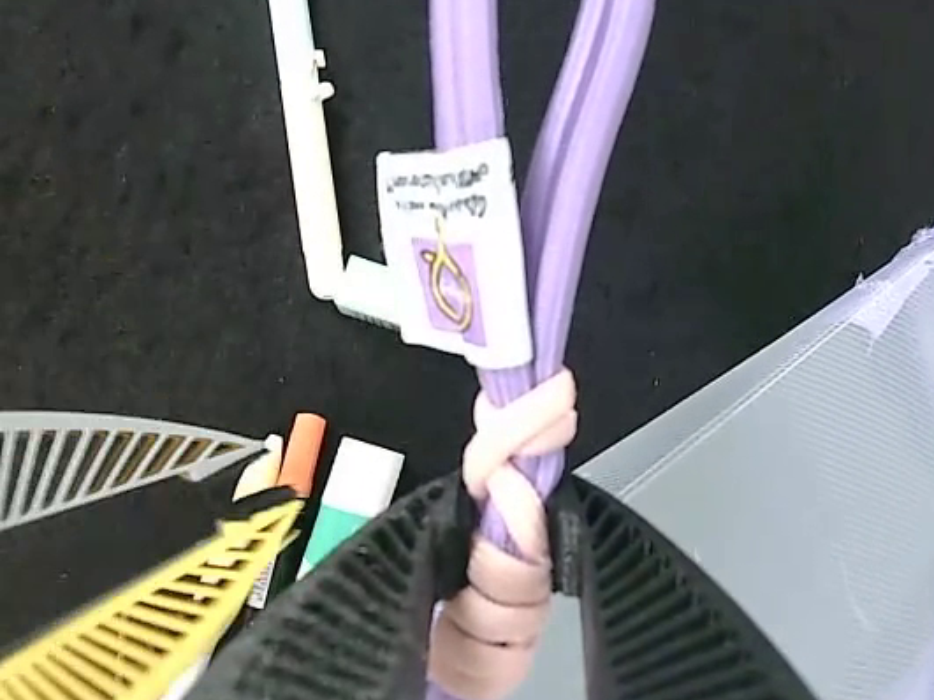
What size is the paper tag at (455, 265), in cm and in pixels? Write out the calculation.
Real span ≈ 2.7 cm
Opposite edges: (441, 151), (467, 357)
Apparent span = √((467 − 441)² + (357 − 151)²) = 208 px
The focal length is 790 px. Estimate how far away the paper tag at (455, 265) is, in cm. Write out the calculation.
Depth = focal length × real span / apparent span = 790 × 2.7 / 208 = 10.3 cm
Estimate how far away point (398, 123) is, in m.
0.268
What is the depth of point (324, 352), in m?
0.259
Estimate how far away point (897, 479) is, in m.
0.260
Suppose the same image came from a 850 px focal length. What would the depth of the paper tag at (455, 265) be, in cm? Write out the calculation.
Depth = focal length × real span / apparent span = 850 × 2.7 / 208 = 11.0 cm
